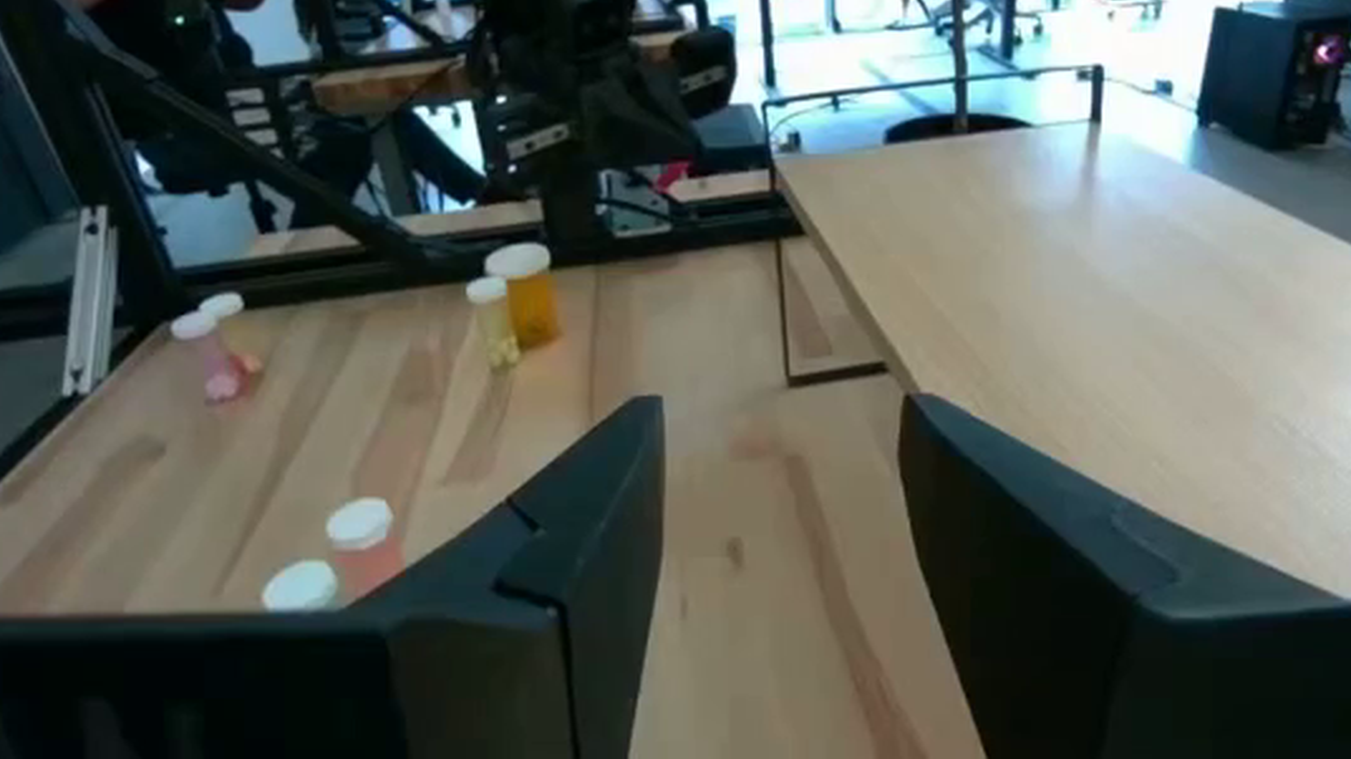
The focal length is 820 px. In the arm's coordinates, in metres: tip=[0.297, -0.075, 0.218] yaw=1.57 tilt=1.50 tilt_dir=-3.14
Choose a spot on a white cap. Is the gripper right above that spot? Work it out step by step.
White cap: pixel (301, 591)
Going straight down, the gripper lands: below the image
Error right in the image ≈ -0.189 m
Error up in the image ≈ 0.150 m
Image right, in the arm's axes = (cos(yaw), sin(yaw)) = (cos(1.57), sin(1.57)) = (0.001, 1.000)
Image up, in the arm's axes = (-sin(yaw), cos(yaw)) = (-1.000, 0.001)
Move = error right × image right + error up × image up = -0.189 × (0.001, 1.000) + 0.150 × (-1.000, 0.001) = (-0.150, -0.189) m
Target = tip + move = (0.297, -0.075) + (-0.150, -0.189) = (0.147, -0.264) m
Distance to move = √((-0.150)² + (-0.189)²) = 0.241 m
Lined up (within 0.02 m)? 0.241 ≥ 0.02, so no
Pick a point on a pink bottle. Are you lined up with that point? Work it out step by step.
Pink bottle: pixel (366, 561)
Going straight down, the gripper lands: below the image
Error right in the image ≈ -0.178 m
Error up in the image ≈ 0.180 m
Image right, in the arm's axes = (cos(yaw), sin(yaw)) = (cos(1.57), sin(1.57)) = (0.001, 1.000)
Image up, in the arm's axes = (-sin(yaw), cos(yaw)) = (-1.000, 0.001)
Move = error right × image right + error up × image up = -0.178 × (0.001, 1.000) + 0.180 × (-1.000, 0.001) = (-0.180, -0.178) m
Target = tip + move = (0.297, -0.075) + (-0.180, -0.178) = (0.117, -0.253) m
Distance to move = √((-0.180)² + (-0.178)²) = 0.253 m
Lined up (within 0.02 m)? 0.253 ≥ 0.02, so no
